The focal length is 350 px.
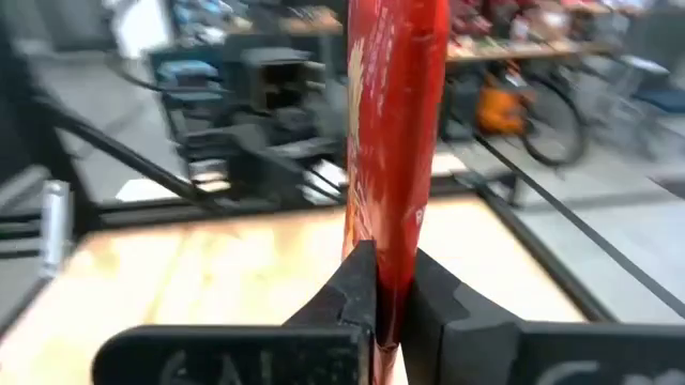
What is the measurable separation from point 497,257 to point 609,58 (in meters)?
3.138

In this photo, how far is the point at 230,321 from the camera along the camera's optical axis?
427mm

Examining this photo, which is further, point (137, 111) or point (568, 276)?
point (137, 111)

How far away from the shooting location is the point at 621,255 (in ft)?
5.336

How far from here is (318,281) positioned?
1.572ft

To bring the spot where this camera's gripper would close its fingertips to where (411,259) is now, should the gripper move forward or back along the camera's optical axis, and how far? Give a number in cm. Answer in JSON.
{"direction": "back", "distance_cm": 3.1}

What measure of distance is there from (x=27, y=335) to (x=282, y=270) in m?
0.313

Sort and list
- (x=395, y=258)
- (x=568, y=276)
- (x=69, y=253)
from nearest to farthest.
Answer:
1. (x=395, y=258)
2. (x=568, y=276)
3. (x=69, y=253)

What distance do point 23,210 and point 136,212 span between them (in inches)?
8.27

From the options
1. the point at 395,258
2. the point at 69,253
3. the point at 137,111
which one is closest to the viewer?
the point at 395,258

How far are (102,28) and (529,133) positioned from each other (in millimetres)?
4689

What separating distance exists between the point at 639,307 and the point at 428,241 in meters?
1.386

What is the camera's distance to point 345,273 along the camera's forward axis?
80mm

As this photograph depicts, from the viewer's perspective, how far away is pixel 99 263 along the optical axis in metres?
0.524

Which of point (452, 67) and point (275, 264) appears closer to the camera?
point (275, 264)

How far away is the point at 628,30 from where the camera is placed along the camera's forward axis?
243.4 cm

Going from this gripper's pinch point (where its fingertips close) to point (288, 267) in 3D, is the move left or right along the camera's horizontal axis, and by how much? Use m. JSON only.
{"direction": "left", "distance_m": 0.090}

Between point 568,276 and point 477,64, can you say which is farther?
point 477,64

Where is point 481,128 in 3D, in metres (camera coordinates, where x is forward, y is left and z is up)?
(2.789, -1.110, 0.527)

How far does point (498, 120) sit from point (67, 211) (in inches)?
108.40

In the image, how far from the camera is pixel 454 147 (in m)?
2.694

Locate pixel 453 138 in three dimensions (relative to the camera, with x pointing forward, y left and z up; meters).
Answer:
(2.728, -0.865, 0.439)

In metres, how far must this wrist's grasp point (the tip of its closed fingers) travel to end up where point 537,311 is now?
0.408

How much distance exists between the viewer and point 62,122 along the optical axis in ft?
1.608

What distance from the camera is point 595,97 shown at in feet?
9.318

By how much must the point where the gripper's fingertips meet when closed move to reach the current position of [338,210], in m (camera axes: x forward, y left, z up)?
(0.512, 0.019, -0.010)

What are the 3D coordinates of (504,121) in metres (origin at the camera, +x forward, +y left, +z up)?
(2.662, -1.243, 0.562)
